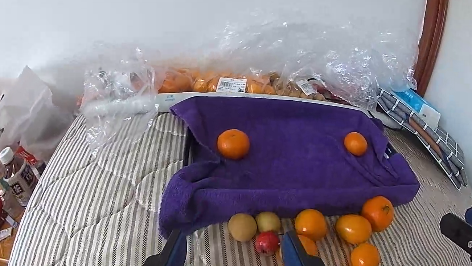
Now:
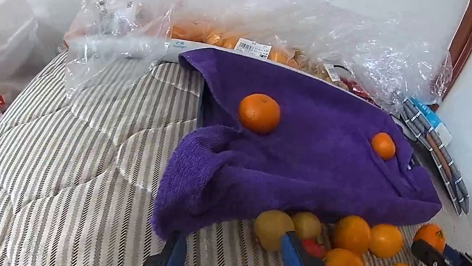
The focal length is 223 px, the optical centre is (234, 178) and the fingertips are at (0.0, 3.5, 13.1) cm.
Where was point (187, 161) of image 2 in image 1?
[175, 190]
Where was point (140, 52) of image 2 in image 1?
[140, 111]
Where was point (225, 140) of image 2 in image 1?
[205, 171]
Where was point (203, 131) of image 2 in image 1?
[185, 168]
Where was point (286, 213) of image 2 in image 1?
[251, 215]
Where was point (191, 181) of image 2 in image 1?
[178, 202]
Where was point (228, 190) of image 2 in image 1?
[206, 205]
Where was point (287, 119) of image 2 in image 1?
[261, 141]
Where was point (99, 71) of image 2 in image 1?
[112, 133]
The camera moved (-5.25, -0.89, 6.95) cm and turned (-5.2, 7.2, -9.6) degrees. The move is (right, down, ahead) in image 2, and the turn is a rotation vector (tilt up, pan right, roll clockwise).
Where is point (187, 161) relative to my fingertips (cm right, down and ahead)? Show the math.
In image 1: (175, 190)
Lens distortion: small
Corrected for the turn = (175, 190) rotated by (5.2, -7.2, 9.6) degrees = (144, 157)
Parallax in x = 144 - 187 = -43 px
Pixels from centre = 144 - 234 = -90 px
Depth = (focal length * move right - pixels from centre * move ahead) / parallax = (223 * (-5.25) - (-90) * 6.95) / (-43) = (-1170.75 - (-625.5)) / (-43) = -545.25 / (-43) = 12.7 cm
Right of the camera = (x - centre x) * depth / focal length = (187 - 234) * 12.7 / 223 = -2.7 cm
Down from the camera = (y - centre y) * depth / focal length = (161 - 178) * 12.7 / 223 = -1.0 cm
From the fingertips = (right, down, depth) - fingertips = (-2.7, -1.0, 12.7) - (0.0, 3.5, 13.1) = (-2.7, -4.5, -0.4) cm
Would closing now pinch that exact spot? no
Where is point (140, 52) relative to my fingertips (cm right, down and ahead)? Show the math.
In image 1: (140, 111)
Lens distortion: too large to triangulate
Depth ~ 21.3 cm
Right of the camera ~ -10.9 cm
Down from the camera ~ -14.6 cm
From the fingertips = (right, down, depth) - fingertips = (-10.9, -14.6, 21.3) - (0.0, 3.5, 13.1) = (-10.9, -18.1, 8.2) cm
Would closing now pinch that exact spot? no
